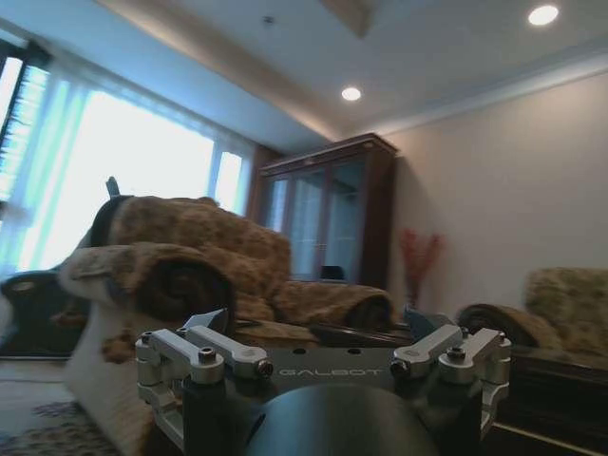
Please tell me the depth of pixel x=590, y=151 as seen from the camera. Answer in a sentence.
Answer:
It's roughly 2.41 m from the lens.
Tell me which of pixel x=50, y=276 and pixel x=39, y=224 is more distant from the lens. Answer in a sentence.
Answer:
Pixel x=39, y=224 is deeper.
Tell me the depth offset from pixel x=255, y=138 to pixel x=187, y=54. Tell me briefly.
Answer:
Roughly -1.44 m.
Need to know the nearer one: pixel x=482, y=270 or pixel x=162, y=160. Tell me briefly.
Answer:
Should be pixel x=482, y=270.
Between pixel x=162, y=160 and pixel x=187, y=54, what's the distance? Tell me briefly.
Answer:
Looks like 1.22 m.
